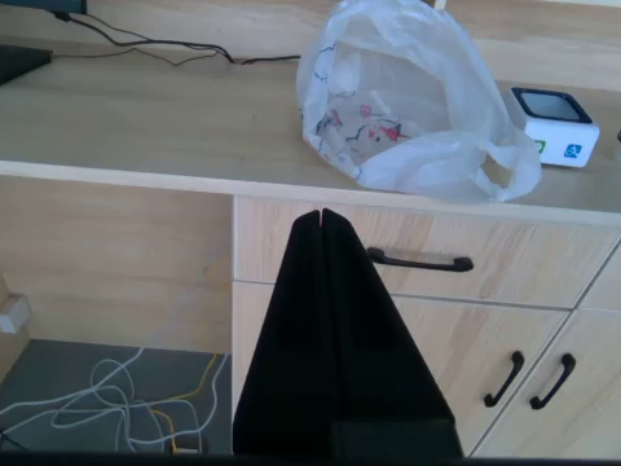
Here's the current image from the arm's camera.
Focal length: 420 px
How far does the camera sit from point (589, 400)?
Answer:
688 mm
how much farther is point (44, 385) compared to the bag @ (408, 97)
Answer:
607 mm
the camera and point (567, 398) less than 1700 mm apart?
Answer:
Yes
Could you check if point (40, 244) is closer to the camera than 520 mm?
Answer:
No
